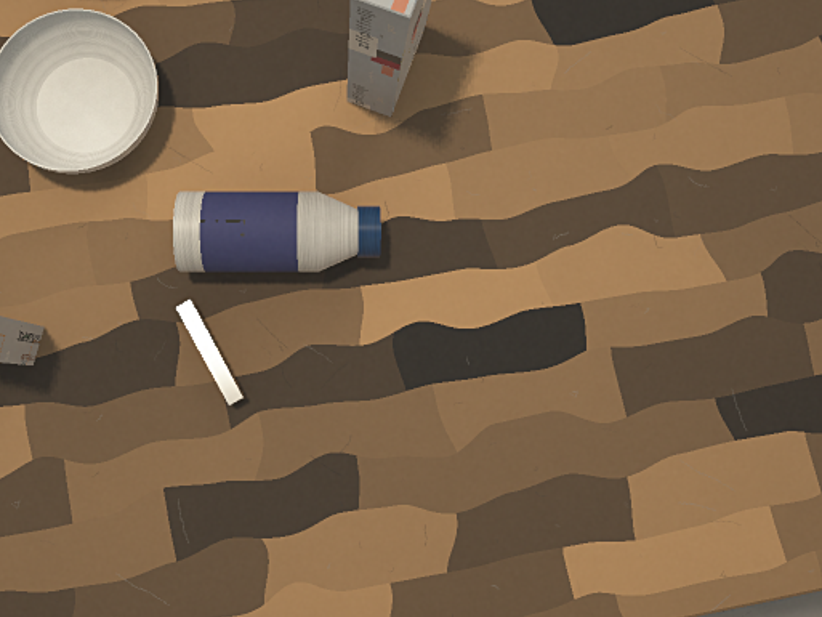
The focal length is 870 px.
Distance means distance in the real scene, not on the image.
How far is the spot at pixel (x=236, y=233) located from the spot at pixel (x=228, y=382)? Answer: approximately 9 cm
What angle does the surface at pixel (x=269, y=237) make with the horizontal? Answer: approximately 19°
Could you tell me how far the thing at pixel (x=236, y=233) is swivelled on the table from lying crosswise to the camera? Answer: approximately 1°
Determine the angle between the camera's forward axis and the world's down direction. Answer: approximately 8°
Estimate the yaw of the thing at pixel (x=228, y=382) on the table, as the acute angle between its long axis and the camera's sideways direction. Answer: approximately 60°
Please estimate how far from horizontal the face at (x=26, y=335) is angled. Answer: approximately 90°
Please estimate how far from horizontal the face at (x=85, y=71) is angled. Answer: approximately 0°
